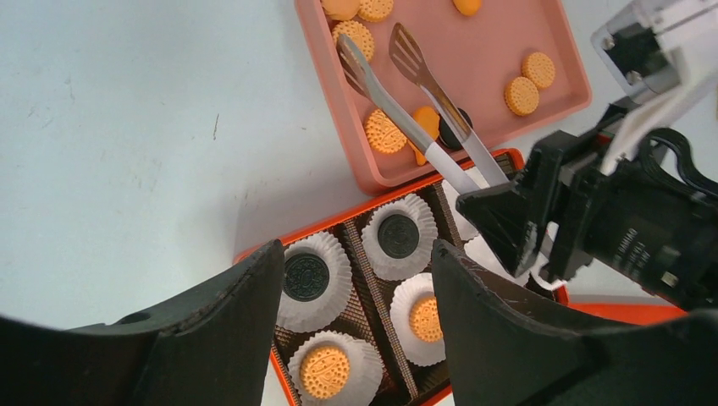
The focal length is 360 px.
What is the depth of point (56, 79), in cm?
29.7
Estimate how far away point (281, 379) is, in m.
0.32
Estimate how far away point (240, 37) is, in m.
0.35
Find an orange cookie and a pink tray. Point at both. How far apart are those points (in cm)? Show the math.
Orange cookie: pixel (325, 364), depth ≈ 34.6 cm
Pink tray: pixel (474, 46), depth ≈ 43.9 cm
Offset in the image plane ≈ 38.5 cm
Depth offset = 43.9 − 34.6 = 9.3 cm
Straight-line distance = √(offset in the image plane² + depth offset²) = √(38.5² + 9.3²) = 39.6 cm
